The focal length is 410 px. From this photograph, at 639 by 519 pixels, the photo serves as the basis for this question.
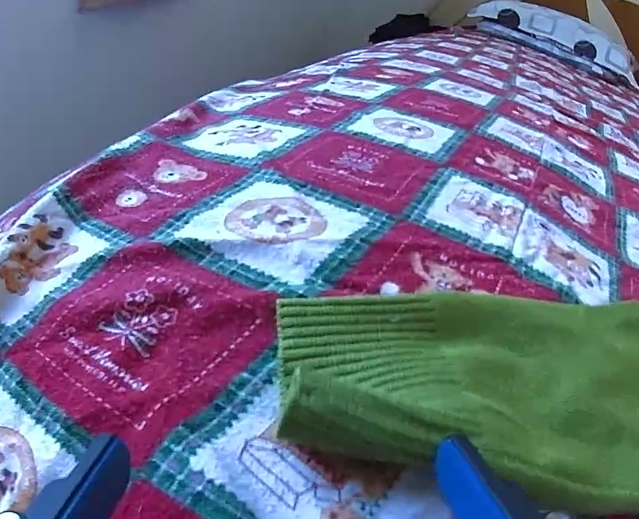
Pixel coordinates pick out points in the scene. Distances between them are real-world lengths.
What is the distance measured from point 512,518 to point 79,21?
119.1 centimetres

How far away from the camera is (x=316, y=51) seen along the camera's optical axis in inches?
62.50

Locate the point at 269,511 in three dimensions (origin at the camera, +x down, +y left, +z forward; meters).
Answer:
(0.078, 0.014, 0.109)

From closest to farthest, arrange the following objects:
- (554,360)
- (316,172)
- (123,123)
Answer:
(554,360)
(316,172)
(123,123)

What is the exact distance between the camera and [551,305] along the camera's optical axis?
17.9 centimetres

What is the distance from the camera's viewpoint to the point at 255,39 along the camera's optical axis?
4.266ft

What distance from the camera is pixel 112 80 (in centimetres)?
95.4

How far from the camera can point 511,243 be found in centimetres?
22.6

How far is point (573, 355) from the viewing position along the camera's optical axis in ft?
0.52

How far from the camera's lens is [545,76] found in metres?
0.71

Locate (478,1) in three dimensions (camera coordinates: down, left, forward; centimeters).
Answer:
(-105.9, -65.4, 131.8)

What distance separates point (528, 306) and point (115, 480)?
0.598 feet

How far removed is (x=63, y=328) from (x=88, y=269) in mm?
38

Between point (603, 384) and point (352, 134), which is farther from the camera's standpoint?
point (352, 134)

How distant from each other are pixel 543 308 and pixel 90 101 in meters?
1.14

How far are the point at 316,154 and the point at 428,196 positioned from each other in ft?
0.28

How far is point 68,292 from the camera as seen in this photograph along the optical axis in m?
0.17

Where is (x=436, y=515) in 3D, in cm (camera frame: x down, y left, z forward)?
(8.1, -4.1, 11.1)

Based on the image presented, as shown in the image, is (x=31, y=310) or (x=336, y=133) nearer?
(x=31, y=310)

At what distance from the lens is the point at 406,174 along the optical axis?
0.28 meters

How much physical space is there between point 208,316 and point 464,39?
3.581ft

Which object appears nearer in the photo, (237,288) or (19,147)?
(237,288)

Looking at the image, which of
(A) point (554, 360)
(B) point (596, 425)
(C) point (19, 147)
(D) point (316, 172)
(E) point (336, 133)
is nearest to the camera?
(B) point (596, 425)
